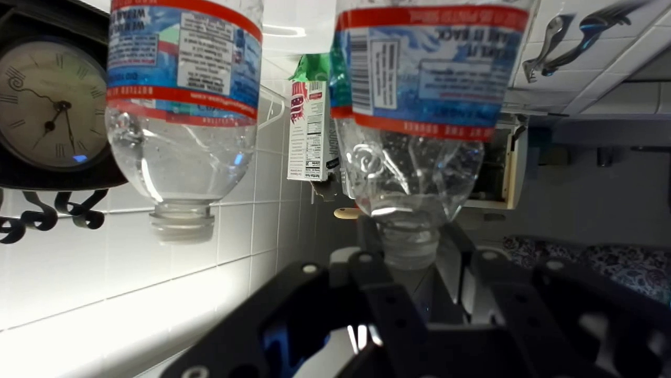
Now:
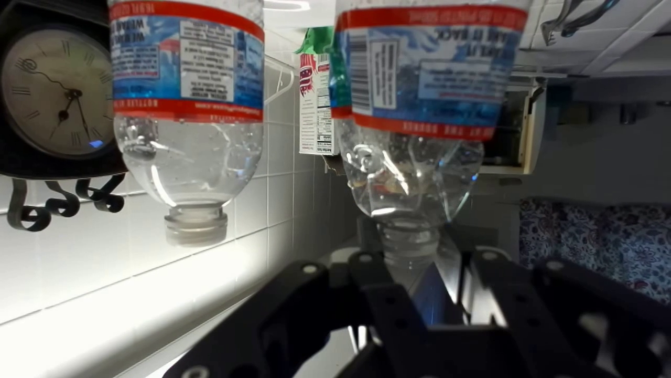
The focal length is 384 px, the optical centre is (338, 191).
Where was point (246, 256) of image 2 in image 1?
[228, 284]
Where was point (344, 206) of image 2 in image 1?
[329, 237]
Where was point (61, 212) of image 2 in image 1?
[36, 225]
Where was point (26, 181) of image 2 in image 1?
[3, 191]
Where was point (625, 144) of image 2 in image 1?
[603, 185]
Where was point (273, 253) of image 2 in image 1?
[256, 282]
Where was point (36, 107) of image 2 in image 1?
[22, 116]
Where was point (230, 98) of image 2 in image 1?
[226, 92]
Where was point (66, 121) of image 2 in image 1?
[52, 132]
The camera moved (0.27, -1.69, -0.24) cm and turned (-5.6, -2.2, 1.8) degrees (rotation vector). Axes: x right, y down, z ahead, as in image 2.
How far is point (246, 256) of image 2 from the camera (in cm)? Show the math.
Same point in image 1: (228, 284)
Lens distortion: small
Without the rotation = (228, 284) rotated by (5.6, 2.2, -1.8) degrees = (248, 247)
Parallax in y = 247 − 256 = -9 px, too small to triangulate
Estimated depth ≈ 77.0 cm
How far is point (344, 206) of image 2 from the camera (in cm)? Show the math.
Same point in image 1: (329, 237)
Lens distortion: small
Without the rotation = (329, 237) rotated by (5.6, 2.2, -1.8) degrees = (345, 199)
Parallax in y = 199 − 206 = -7 px, too small to triangulate
Estimated depth ≈ 122.7 cm
